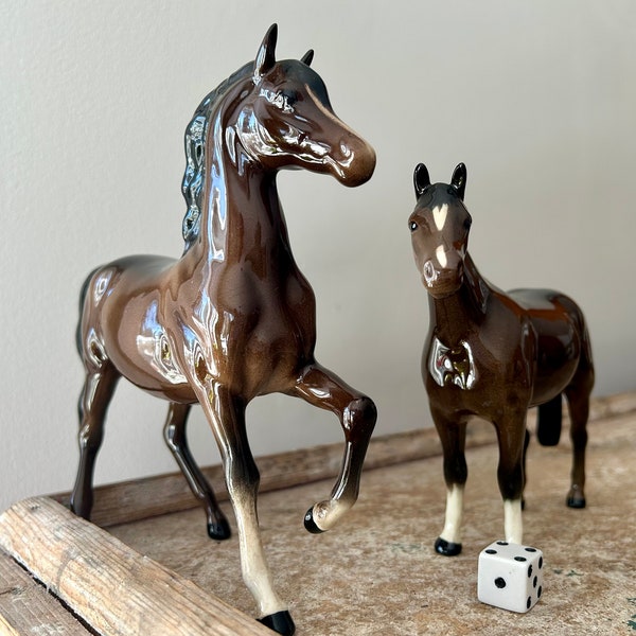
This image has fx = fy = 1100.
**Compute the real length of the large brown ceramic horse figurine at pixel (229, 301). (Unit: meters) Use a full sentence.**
The object referred to as the large brown ceramic horse figurine at pixel (229, 301) is roughly 0.172 m long.

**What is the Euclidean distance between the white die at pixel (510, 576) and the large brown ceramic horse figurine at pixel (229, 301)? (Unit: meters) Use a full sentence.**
A straight line from the white die at pixel (510, 576) to the large brown ceramic horse figurine at pixel (229, 301) would be 0.115 m long.

